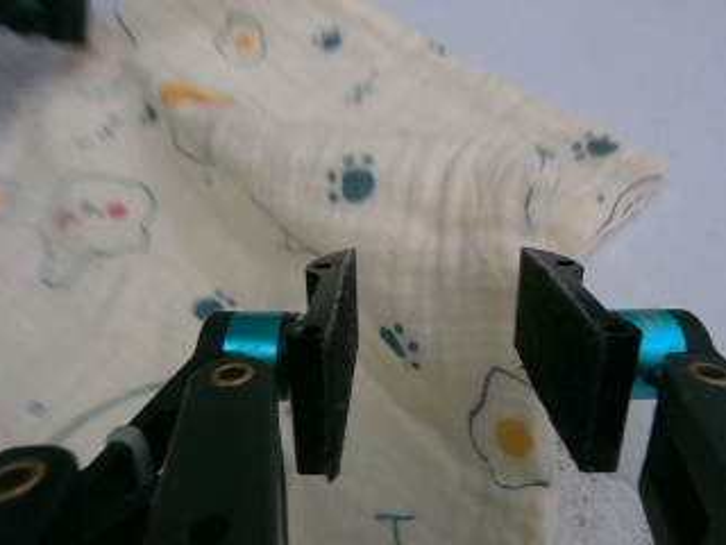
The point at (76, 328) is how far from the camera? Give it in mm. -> approx. 175 mm
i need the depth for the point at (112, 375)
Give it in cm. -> approx. 16.1 cm
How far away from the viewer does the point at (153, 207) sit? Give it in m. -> approx. 0.205 m
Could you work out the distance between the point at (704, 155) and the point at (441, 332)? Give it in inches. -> approx. 5.0 in
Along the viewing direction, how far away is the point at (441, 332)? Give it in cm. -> approx. 14.4 cm
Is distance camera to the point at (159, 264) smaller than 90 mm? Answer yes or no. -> no
